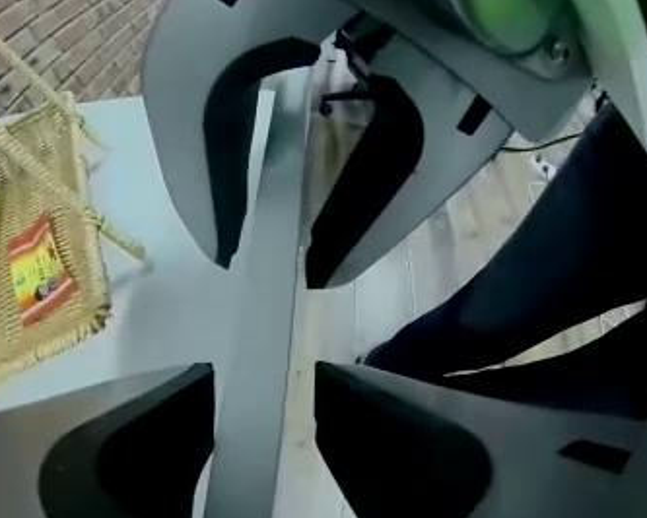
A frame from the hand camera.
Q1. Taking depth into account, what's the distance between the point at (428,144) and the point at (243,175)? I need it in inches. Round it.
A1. 3 in

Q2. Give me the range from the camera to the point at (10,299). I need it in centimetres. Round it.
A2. 13 cm

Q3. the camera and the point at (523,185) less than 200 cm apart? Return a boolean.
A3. true

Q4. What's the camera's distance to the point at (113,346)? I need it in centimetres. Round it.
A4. 16 cm

